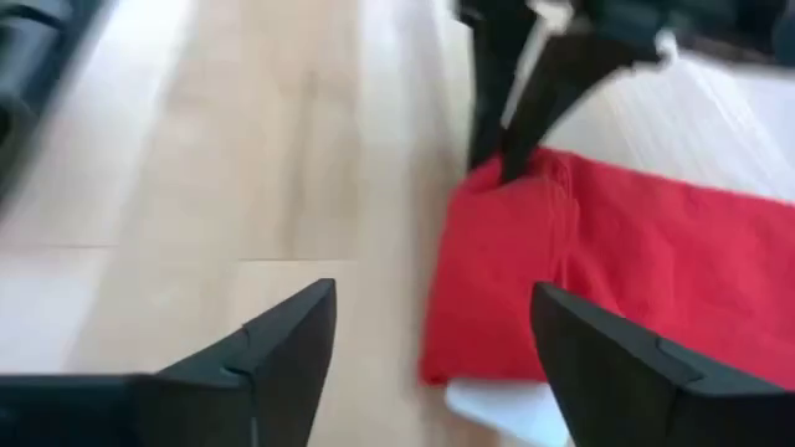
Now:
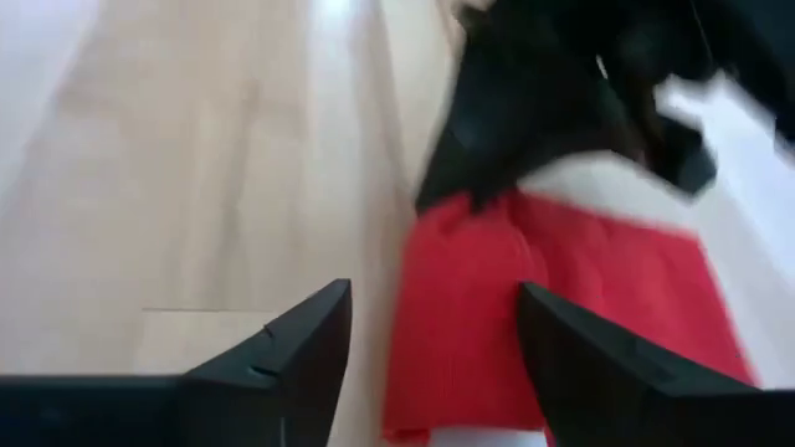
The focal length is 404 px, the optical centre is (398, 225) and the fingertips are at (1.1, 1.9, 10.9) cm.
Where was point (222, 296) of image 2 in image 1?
[296, 247]
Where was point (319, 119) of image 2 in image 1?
[370, 93]
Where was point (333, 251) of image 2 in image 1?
[387, 204]
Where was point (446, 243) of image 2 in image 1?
[483, 203]
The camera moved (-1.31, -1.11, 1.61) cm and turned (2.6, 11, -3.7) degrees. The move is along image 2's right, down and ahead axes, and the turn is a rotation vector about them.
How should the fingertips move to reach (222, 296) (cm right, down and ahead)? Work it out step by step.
Same point in image 1: (296, 247)
Lens distortion: small
With the camera's turn undone = (296, 247) rotated by (-2.6, -11, 3.7) degrees = (206, 258)
Parallax in y = 258 − 296 = -38 px
Pixels from centre = 258 − 225 = 33 px
Depth = (focal length × move down − pixels from centre × move ahead) ÷ parallax = (404 × (-1.11) − 33 × 1.61) ÷ (-38) = (-448.44 − 53.13) ÷ (-38) = -501.57 ÷ (-38) = 13.2 cm
Right of the camera = (x − centre x) × depth ÷ focal length = (222 − 398) × 13.2 ÷ 404 = -5.8 cm
Down from the camera = (y − centre y) × depth ÷ focal length = (296 − 225) × 13.2 ÷ 404 = 2.3 cm
From the fingertips = (right, down, depth) − fingertips = (-5.8, 2.3, 13.2) − (1.1, 1.9, 10.9) = (-6.9, 0.4, 2.3) cm
If I closed now, would that point be between the fingertips? no
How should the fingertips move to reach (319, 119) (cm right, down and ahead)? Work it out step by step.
Same point in image 1: (370, 93)
Lens distortion: small
With the camera's turn undone = (370, 93) rotated by (-2.6, -11, 3.7) degrees = (299, 105)
Parallax in x = 299 − 319 = -20 px
Pixels from centre = 299 − 398 = -99 px
Depth = (focal length × move right − pixels from centre × move ahead) ÷ parallax = (404 × (-1.31) − (-99) × 1.61) ÷ (-20) = (-529.24 − (-159.39)) ÷ (-20) = -369.85 ÷ (-20) = 18.5 cm
Right of the camera = (x − centre x) × depth ÷ focal length = (319 − 398) × 18.5 ÷ 404 = -3.6 cm
Down from the camera = (y − centre y) × depth ÷ focal length = (119 − 225) × 18.5 ÷ 404 = -4.9 cm
From the fingertips = (right, down, depth) − fingertips = (-3.6, -4.9, 18.5) − (1.1, 1.9, 10.9) = (-4.7, -6.8, 7.6) cm
If I closed now, would that point be between the fingertips? no
